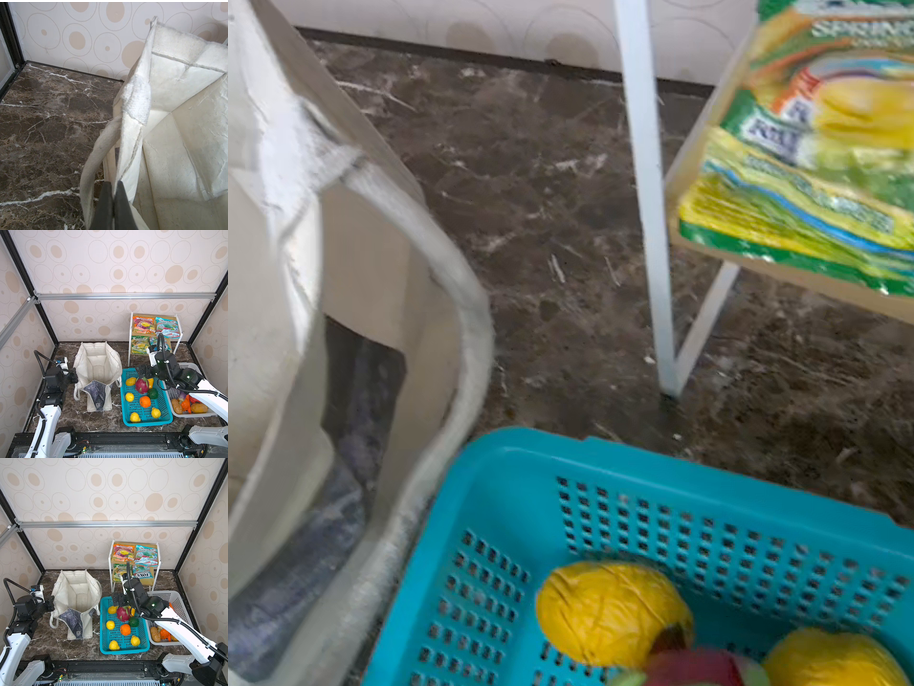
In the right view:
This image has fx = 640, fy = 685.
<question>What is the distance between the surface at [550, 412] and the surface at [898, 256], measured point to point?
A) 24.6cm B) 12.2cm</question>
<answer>A</answer>
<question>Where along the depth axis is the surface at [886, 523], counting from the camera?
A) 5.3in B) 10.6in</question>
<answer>B</answer>
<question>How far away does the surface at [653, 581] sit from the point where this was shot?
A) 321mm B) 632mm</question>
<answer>A</answer>
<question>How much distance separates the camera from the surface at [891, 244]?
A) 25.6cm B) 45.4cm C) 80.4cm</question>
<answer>A</answer>
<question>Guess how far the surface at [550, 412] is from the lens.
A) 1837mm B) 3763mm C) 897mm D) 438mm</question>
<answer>D</answer>
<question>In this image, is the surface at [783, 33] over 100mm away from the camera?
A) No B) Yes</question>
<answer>B</answer>
